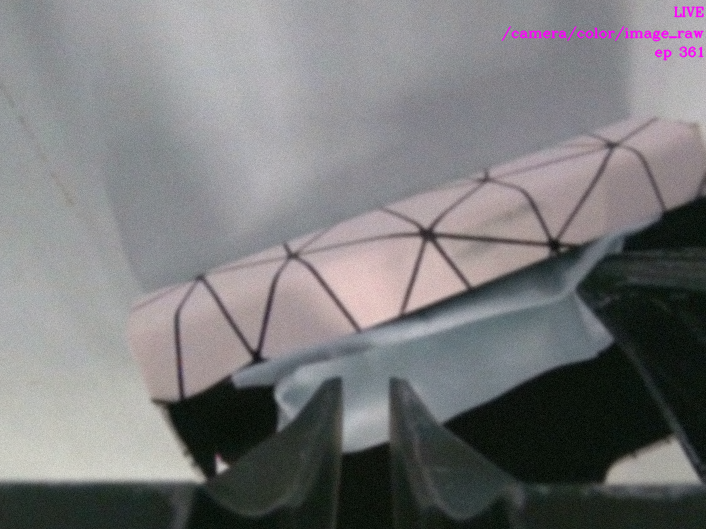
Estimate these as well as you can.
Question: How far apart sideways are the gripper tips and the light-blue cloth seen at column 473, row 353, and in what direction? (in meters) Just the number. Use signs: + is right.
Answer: +0.035

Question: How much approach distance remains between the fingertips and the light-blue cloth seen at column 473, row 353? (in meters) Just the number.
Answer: 0.018

